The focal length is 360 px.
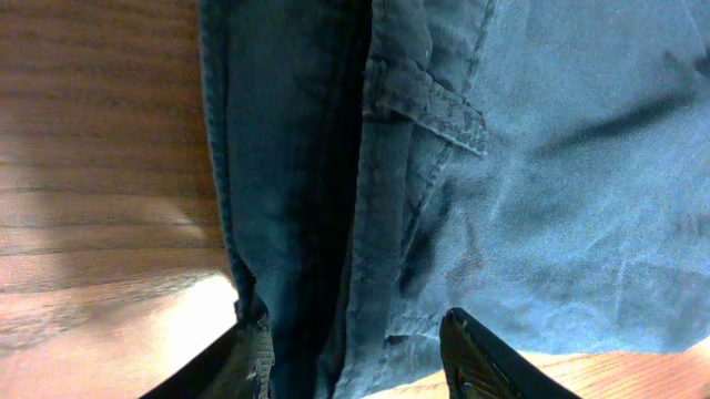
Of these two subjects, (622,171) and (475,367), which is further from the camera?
(622,171)

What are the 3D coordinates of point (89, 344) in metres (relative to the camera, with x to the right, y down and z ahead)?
(-0.074, 0.040, 0.099)

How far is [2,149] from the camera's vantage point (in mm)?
79

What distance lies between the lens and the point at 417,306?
0.14 metres

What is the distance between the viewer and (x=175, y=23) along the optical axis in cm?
8.4

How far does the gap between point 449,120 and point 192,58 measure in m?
0.08

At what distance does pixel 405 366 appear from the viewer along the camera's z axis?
5.53 inches

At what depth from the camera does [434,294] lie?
13.8 cm

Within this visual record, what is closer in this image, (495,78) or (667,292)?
(495,78)

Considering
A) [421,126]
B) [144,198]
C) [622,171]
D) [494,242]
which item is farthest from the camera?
[622,171]

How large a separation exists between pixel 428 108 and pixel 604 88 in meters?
0.09

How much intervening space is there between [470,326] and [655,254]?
186 millimetres

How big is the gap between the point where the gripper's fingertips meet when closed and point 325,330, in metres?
0.03

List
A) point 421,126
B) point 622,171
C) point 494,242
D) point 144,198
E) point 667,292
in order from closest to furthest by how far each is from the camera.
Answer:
point 144,198 → point 421,126 → point 494,242 → point 622,171 → point 667,292

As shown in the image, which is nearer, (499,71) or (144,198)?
(144,198)

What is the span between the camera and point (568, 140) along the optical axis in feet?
0.48

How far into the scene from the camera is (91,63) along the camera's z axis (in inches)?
3.16

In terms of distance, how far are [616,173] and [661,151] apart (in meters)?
0.03

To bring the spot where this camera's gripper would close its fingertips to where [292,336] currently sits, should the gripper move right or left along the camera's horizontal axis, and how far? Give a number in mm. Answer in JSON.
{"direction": "left", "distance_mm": 20}

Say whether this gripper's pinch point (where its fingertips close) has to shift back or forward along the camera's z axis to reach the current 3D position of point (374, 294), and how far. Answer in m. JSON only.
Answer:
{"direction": "forward", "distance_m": 0.021}

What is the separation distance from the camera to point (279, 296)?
10.9 centimetres

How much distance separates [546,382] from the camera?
5.8 centimetres

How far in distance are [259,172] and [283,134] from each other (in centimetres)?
1.3

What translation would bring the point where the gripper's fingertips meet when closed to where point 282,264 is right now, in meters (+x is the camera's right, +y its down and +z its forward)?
(-0.022, -0.014, 0.013)

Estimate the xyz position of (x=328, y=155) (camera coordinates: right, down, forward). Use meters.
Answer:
(-0.008, -0.013, 0.107)

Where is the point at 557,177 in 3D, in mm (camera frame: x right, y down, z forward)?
(84, -9, 150)

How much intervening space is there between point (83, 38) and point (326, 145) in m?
0.06
